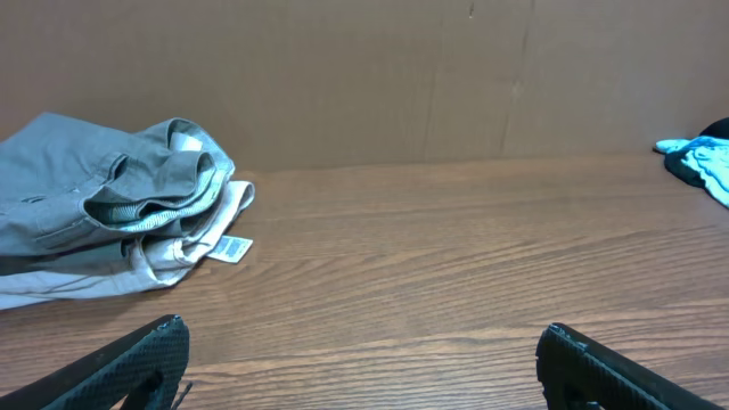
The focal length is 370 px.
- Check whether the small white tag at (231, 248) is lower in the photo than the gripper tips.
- No.
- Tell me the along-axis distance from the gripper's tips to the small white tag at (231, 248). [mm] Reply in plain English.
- The forward distance from the fingertips along the approach axis to the small white tag at (231, 248) is 275 millimeters.
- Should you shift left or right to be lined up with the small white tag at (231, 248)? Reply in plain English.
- Horizontally, the small white tag at (231, 248) is offset from the gripper to the left.
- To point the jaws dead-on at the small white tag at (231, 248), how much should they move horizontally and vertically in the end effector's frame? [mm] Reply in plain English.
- The sideways and vertical offset from the gripper's axis to the small white tag at (231, 248) is 148 millimeters to the left and 150 millimeters down.
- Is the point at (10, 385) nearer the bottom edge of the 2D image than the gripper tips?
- Yes.
